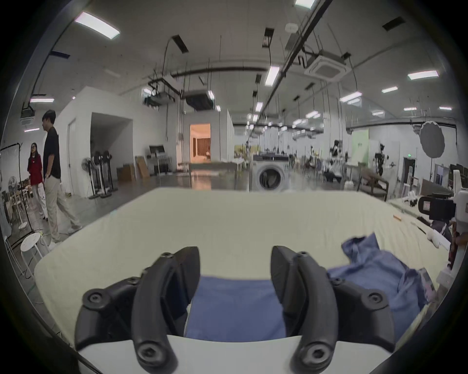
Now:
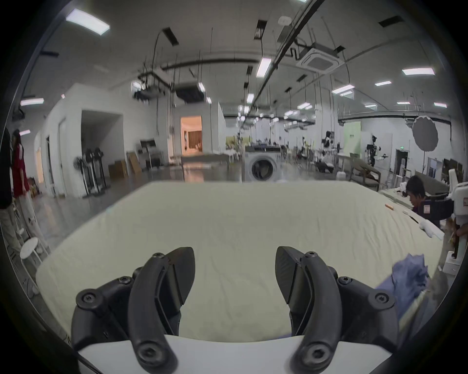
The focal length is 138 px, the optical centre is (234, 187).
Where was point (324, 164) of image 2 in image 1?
[332, 173]
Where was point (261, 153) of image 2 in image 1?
[269, 162]
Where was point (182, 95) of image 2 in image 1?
[191, 102]
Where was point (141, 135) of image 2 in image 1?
[150, 141]
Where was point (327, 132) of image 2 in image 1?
[336, 141]
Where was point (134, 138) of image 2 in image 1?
[143, 143]
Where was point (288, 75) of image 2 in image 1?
[296, 83]
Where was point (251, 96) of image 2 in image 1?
[260, 104]
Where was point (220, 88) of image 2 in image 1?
[229, 96]
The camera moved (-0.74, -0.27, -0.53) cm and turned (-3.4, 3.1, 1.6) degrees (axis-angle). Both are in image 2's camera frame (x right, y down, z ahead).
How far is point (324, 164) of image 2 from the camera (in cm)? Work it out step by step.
Same point in image 1: (332, 173)
Lens distortion: too large to triangulate
Estimated depth ≈ 428.6 cm
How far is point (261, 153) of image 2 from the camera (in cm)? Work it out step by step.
Same point in image 1: (269, 162)
Lens distortion: small
Without the rotation = (269, 162) rotated by (3.4, -3.1, -1.6) degrees = (261, 153)
Shift in x = 261 - 261 = 0 px, too small to triangulate
Estimated depth ≈ 207.5 cm
